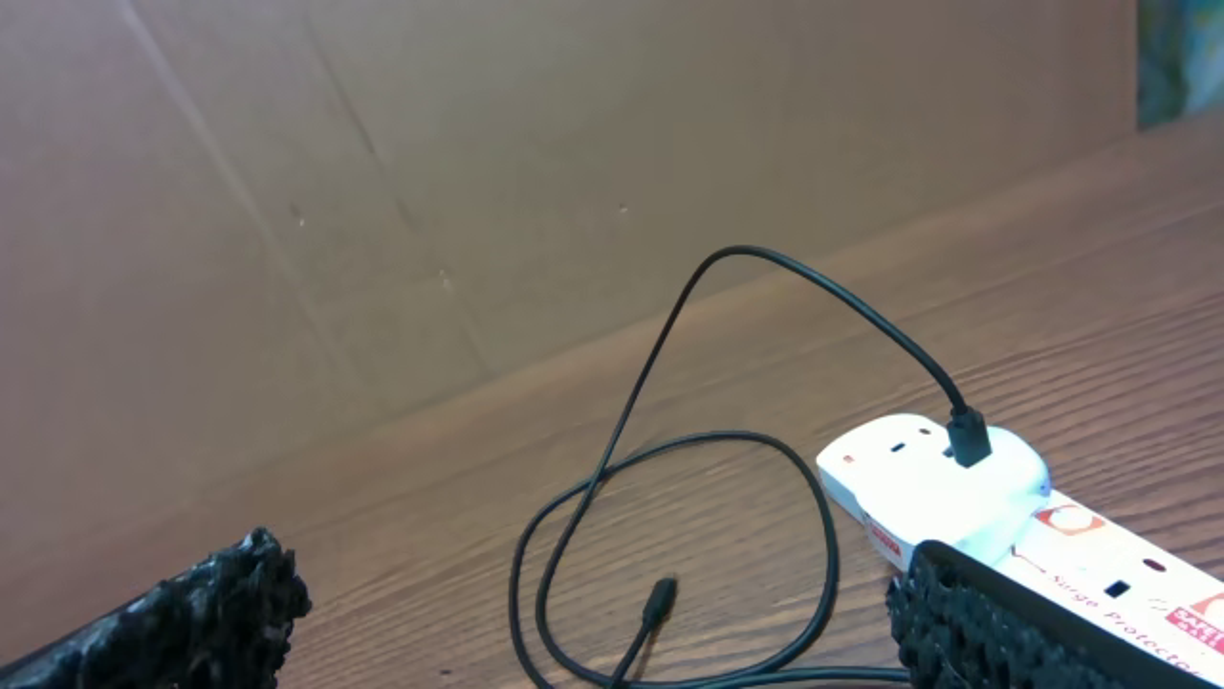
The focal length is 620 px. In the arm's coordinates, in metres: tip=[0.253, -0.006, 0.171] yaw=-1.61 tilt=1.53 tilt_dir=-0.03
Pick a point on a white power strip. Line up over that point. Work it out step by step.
White power strip: at (938, 488)
Going straight down, the gripper lands: below the picture
Error right in the picture ≈ 0.089 m
Error up in the picture ≈ 0.124 m
Picture right, in the arm's axes = (cos(yaw), sin(yaw)) = (cos(-1.61), sin(-1.61)) = (-0.039, -0.999)
Picture up, in the arm's axes = (-sin(yaw), cos(yaw)) = (0.999, -0.039)
Move = error right × picture right + error up × picture up = 0.089 × (-0.039, -0.999) + 0.124 × (0.999, -0.039) = (0.120, -0.094) m
Goal = tip + move = (0.253, -0.006) + (0.120, -0.094) = (0.373, -0.100) m
Length of the move = √(0.120² + (-0.094)²) = 0.152 m
Lined up already (within 0.02 m)? 0.152 ≥ 0.02, so no
